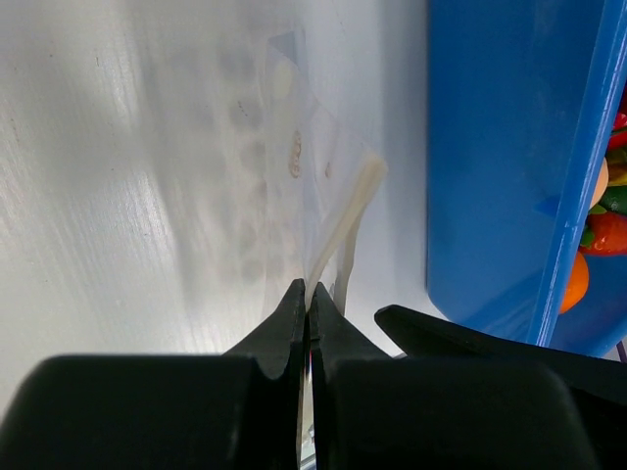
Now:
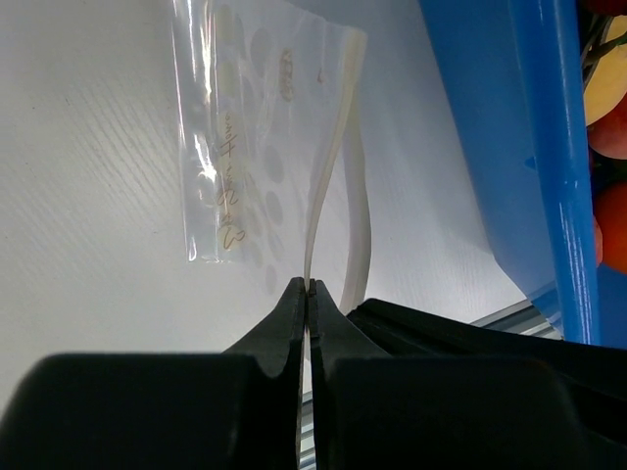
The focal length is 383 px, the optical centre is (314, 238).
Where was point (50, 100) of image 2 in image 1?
[79, 50]
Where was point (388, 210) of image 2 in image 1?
[364, 241]
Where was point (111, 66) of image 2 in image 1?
[164, 35]
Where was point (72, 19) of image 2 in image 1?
out of view
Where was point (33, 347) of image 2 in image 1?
out of view
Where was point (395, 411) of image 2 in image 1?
on the gripper
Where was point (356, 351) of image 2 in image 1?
on the gripper
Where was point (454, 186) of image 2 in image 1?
[413, 228]
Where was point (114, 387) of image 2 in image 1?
on the gripper
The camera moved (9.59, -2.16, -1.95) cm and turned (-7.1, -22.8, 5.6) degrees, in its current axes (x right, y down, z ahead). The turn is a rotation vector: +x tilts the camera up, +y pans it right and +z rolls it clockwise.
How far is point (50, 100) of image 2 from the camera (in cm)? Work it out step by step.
Same point in image 1: (79, 50)
Lens distortion: small
With the camera's turn undone = (79, 50) rotated by (7.1, 22.8, -5.6) degrees = (230, 37)
Shift in x = 230 - 50 = 180 px
Pixels from centre = 230 - 314 = -84 px
Depth = (focal length * move right - pixels from centre * move ahead) / shift = (383 * 9.59 - (-84) * (-1.95)) / 180 = (3672.97 - 163.8) / 180 = 3509.17 / 180 = 19.5 cm
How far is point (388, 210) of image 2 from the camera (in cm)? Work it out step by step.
Same point in image 1: (364, 241)
Lens distortion: small
With the camera's turn undone = (364, 241) rotated by (7.1, 22.8, -5.6) degrees = (536, 176)
Shift in x = 536 - 388 = 148 px
Pixels from centre = 536 - 314 = 222 px
Depth = (focal length * move right - pixels from centre * move ahead) / shift = (383 * 9.59 - 222 * (-1.95)) / 148 = (3672.97 - (-432.9)) / 148 = 4105.87 / 148 = 27.7 cm
